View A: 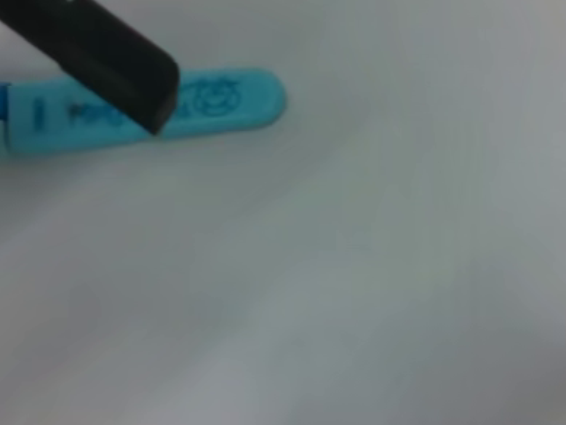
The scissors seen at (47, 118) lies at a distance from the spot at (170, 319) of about 5.8 cm.
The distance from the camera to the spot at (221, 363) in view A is 20.9 cm.
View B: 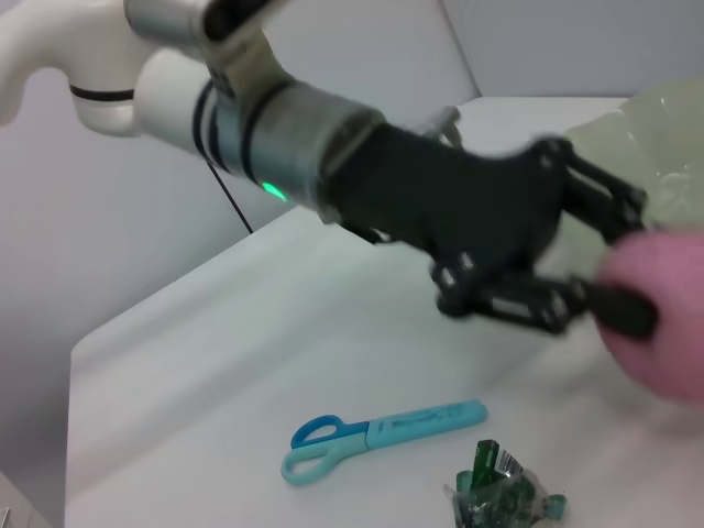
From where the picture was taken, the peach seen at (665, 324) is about 24.1 cm away.
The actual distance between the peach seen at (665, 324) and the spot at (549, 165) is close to 8.7 cm.
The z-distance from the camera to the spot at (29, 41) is 37.5 cm.
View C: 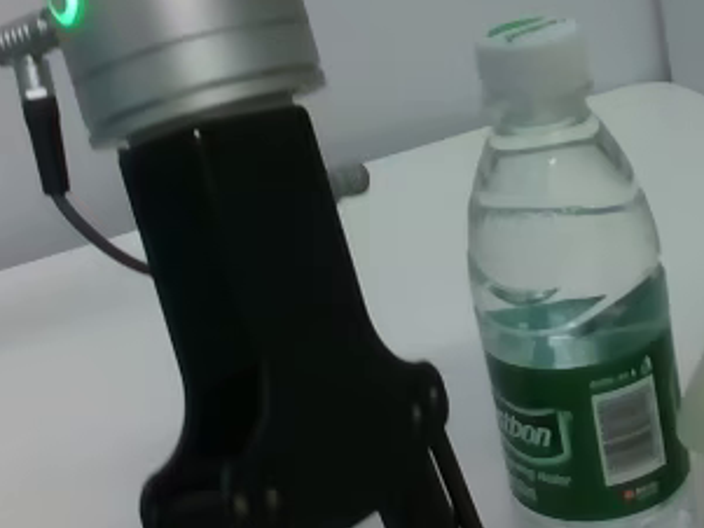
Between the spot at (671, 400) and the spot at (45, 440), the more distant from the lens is the spot at (45, 440).
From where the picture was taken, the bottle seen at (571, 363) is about 41.5 cm away.
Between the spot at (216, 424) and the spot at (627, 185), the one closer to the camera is the spot at (216, 424).
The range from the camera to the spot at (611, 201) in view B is 29.6 cm.
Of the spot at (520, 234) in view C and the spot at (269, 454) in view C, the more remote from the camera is the spot at (520, 234) in view C.
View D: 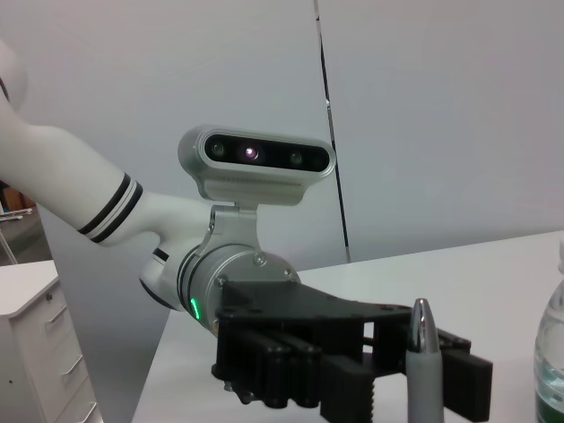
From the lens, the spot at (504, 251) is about 71.6 cm away.
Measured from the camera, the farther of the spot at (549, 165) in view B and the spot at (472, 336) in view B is the spot at (472, 336) in view B.
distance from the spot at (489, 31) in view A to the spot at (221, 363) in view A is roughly 10.2 cm
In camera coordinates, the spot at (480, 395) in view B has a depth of 36.9 cm.
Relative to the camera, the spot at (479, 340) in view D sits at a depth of 52.7 cm.
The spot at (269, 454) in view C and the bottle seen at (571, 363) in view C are 13.4 cm apart.
